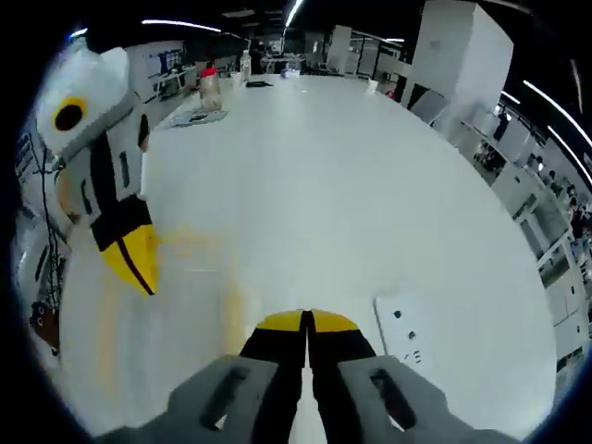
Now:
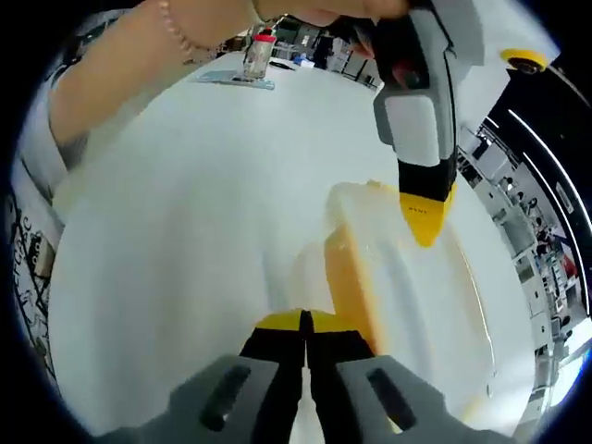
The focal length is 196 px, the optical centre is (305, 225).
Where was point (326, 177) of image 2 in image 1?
[207, 208]
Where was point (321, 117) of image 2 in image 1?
[252, 139]
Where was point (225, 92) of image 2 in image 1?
[180, 135]
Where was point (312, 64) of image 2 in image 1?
[298, 73]
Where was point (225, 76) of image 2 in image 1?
[187, 116]
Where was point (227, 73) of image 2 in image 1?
[190, 113]
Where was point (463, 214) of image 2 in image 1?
[442, 214]
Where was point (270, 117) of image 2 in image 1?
[196, 156]
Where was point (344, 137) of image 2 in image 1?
[263, 155]
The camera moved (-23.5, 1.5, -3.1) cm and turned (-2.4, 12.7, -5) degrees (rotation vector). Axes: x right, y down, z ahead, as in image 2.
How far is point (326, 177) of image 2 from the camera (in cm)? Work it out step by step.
Match in image 1: (207, 208)
Lens distortion: too large to triangulate
Depth by eye ~ 26.4 cm
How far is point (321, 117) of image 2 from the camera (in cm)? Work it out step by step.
Match in image 1: (252, 139)
Lens distortion: too large to triangulate
Depth by eye ~ 40.9 cm
